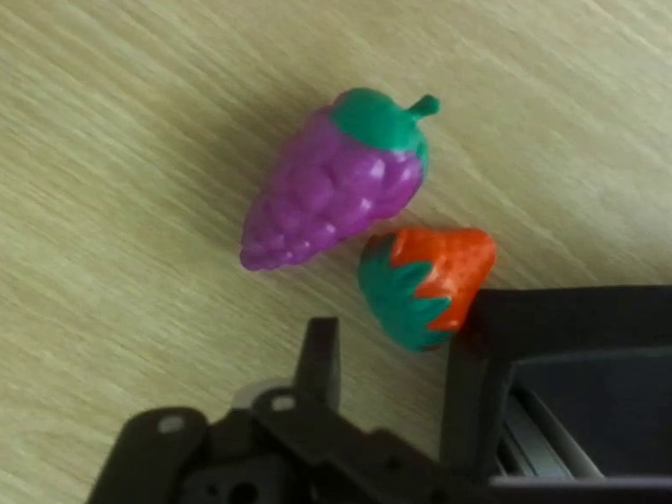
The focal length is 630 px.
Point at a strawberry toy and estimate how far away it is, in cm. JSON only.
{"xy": [440, 276], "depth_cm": 20.4}
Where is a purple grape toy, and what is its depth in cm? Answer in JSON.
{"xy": [329, 180], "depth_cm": 19.1}
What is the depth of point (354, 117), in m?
0.189
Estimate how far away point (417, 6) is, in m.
0.220
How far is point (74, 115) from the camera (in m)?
0.220
